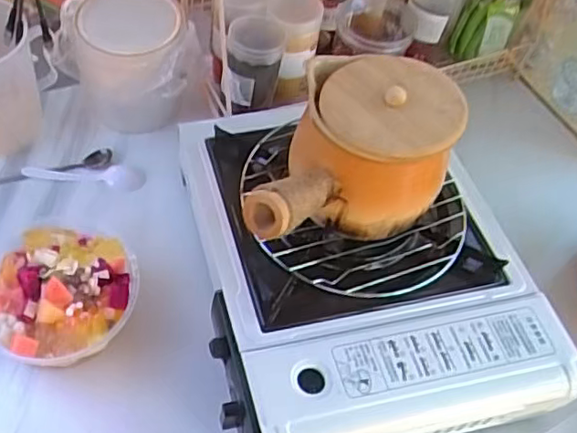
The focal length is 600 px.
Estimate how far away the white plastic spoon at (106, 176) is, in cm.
66.9
